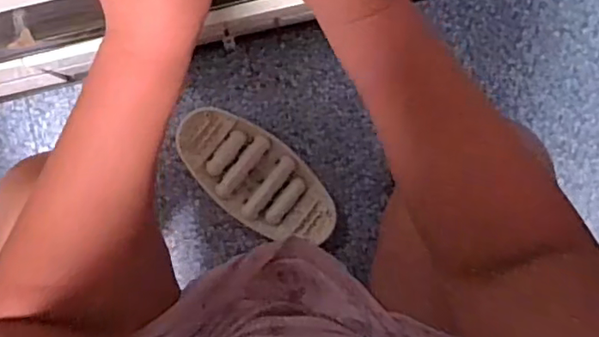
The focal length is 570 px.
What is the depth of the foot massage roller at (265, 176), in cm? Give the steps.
Edges: (183, 118), (330, 236)
Actual size ≈ 29.5 cm
Apparent size = √((330 − 183)² + (236 − 118)²) = 189 px
Distance from the camera = focal length × actual size / apparent size = 570 × 29.5 / 189 = 89.0 cm
